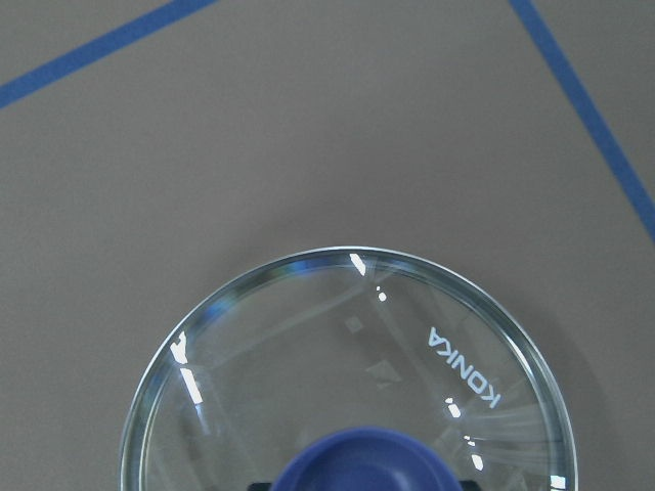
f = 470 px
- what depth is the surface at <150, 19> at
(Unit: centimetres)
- 22.8 cm
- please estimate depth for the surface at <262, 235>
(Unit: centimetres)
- 22.3 cm
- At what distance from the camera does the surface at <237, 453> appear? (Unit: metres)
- 0.212 m
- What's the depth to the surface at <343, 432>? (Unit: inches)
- 5.5 in
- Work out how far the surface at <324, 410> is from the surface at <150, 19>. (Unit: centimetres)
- 20.2 cm
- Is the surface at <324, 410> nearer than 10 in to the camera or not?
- yes
